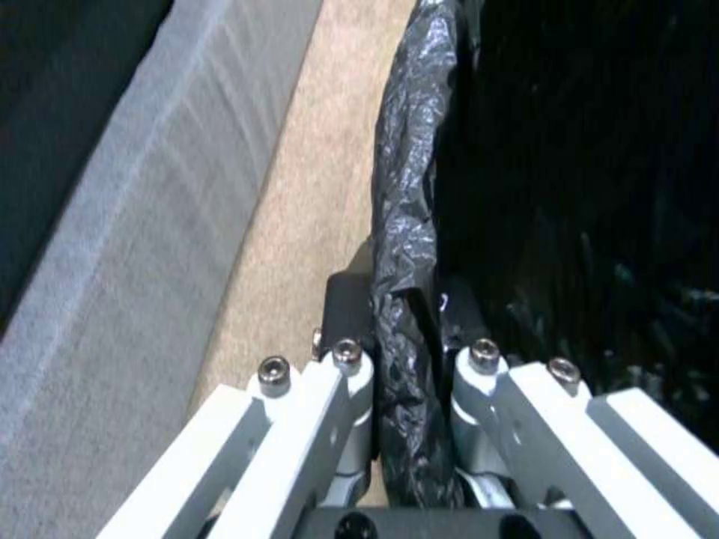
[request] Looking at this photo, is the point at (34, 461) or the point at (267, 23) farther from where the picture was taken?
[reply] The point at (267, 23)
[request] please estimate depth for the point at (189, 405)
Give it in cm.
[reply] Roughly 37.0cm
[request] How far into the scene is the point at (568, 332), counting from the camera (cm)?
[reply] Roughly 21.9cm
